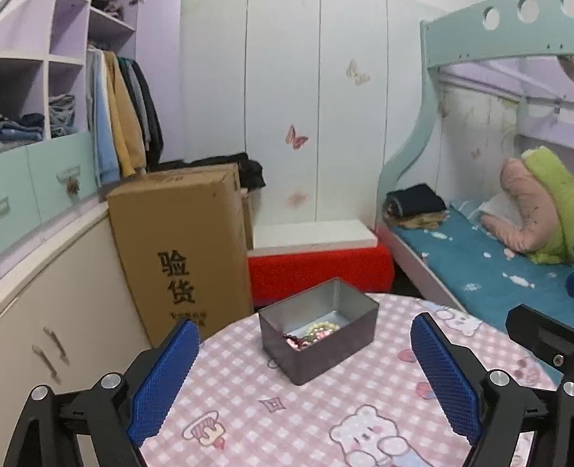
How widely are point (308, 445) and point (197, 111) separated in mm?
1562

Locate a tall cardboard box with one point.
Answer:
[180,252]

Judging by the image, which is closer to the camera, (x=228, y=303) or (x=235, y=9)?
(x=228, y=303)

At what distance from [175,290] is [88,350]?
410 millimetres

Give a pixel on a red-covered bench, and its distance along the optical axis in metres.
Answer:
[320, 271], 1.440 metres

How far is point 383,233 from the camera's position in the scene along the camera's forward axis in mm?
1642

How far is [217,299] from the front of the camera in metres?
1.034

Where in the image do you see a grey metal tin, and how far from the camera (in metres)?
[320, 354], 0.329 metres

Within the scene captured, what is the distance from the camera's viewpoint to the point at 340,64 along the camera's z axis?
1.382m

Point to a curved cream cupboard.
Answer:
(28,331)

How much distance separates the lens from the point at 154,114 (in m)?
1.254

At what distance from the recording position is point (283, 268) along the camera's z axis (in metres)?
1.412

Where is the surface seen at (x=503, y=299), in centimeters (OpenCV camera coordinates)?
(81.8, 24.5, 84.3)

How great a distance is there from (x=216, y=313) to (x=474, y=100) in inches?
77.57

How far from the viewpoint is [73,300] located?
65.0 cm

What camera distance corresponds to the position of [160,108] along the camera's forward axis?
51.80 inches

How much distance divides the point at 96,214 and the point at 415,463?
1.084 m

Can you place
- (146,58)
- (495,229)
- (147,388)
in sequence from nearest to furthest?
1. (147,388)
2. (146,58)
3. (495,229)

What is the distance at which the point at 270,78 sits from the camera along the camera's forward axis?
1391 mm

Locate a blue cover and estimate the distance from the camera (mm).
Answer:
[493, 271], 1030 mm

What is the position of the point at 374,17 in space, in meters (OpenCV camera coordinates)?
(0.483, -1.262, 1.266)

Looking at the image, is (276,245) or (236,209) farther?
(276,245)
